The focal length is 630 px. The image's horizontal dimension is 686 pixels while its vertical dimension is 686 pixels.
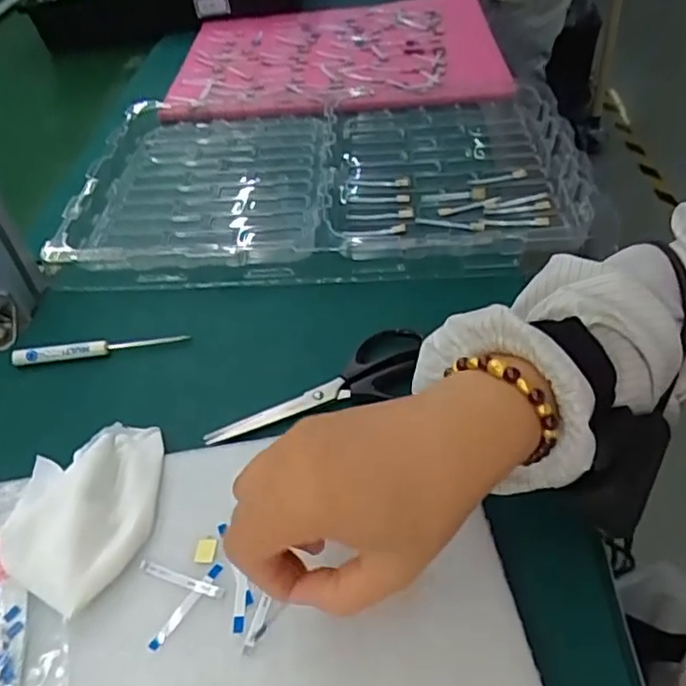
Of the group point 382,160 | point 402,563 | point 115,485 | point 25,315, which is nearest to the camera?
point 402,563

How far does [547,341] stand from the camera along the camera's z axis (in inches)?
11.40

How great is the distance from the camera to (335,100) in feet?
2.34

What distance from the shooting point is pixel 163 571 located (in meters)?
0.34

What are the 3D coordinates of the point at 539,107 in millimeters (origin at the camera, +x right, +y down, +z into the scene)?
(197, -235, 630)

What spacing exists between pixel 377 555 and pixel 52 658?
0.17m

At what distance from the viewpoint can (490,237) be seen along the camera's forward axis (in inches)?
20.85

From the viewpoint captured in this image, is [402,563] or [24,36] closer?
[402,563]

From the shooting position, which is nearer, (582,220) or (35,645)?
(35,645)

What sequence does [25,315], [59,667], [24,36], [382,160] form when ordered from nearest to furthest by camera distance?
1. [59,667]
2. [25,315]
3. [382,160]
4. [24,36]

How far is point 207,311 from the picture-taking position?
1.640 feet

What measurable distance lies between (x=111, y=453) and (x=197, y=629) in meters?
0.11

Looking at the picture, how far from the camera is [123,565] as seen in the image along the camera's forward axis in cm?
33.7

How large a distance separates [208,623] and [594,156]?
67.52 inches

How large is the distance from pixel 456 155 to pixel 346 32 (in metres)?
0.34

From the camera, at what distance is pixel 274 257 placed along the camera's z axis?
1.718ft

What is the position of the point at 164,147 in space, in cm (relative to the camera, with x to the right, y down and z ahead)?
(-19.8, -21.8, 70.3)

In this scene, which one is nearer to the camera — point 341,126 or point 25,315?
point 25,315

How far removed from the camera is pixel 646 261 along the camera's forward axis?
1.178 ft

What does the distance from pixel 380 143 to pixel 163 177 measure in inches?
8.97

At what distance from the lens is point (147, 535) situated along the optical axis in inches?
13.88

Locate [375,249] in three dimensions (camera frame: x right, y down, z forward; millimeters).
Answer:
(27, -79, 528)

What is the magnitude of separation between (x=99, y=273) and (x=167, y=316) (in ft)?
0.29
